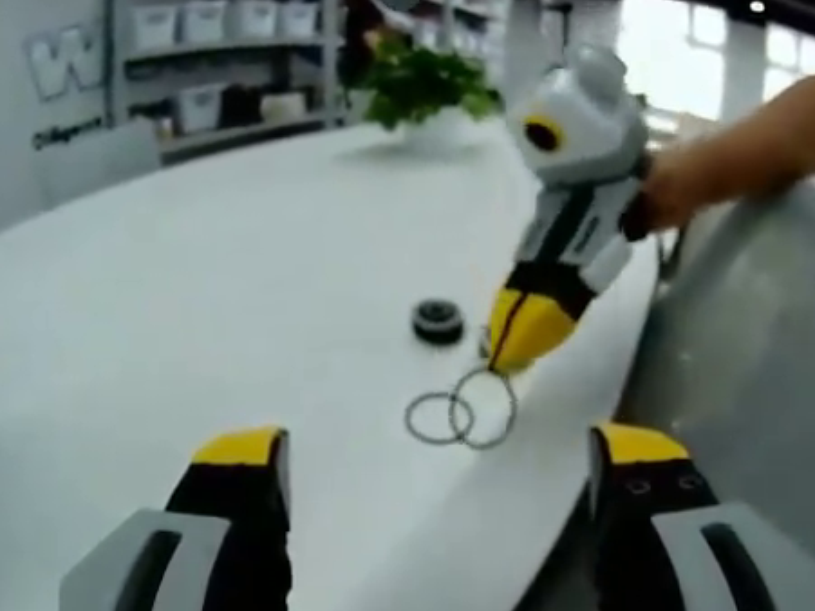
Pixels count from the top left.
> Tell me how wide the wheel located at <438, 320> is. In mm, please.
40 millimetres
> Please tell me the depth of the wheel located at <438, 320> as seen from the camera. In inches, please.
12.0 inches
